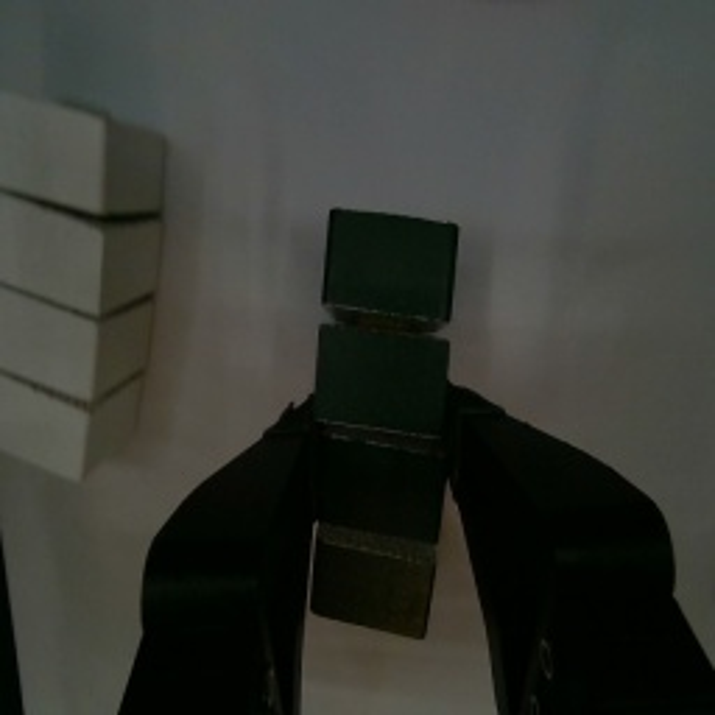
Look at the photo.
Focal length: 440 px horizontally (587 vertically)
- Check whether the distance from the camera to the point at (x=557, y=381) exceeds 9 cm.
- yes
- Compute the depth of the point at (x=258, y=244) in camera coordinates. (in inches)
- 6.4 in
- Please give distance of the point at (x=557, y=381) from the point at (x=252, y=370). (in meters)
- 0.117 m
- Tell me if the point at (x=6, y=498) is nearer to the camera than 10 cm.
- no
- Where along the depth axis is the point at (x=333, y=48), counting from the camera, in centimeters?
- 14.7 cm
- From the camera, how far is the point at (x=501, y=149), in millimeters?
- 149 mm
